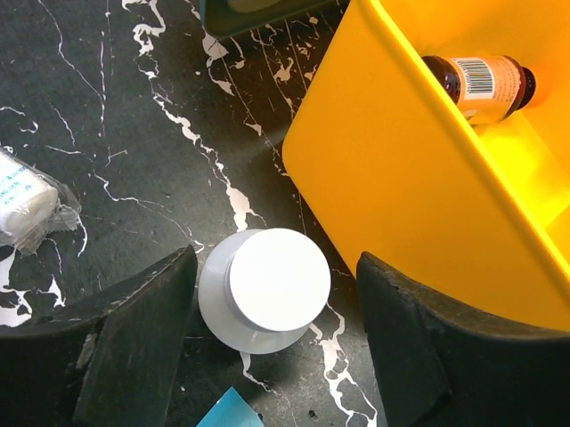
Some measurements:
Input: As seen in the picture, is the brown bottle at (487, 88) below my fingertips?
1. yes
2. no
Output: 2.
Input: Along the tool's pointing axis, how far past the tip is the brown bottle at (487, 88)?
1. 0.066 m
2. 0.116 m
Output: 2.
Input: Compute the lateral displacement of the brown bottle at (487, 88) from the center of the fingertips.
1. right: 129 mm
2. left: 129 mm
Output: 1.
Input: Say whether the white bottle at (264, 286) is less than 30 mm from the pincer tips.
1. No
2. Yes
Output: 1.
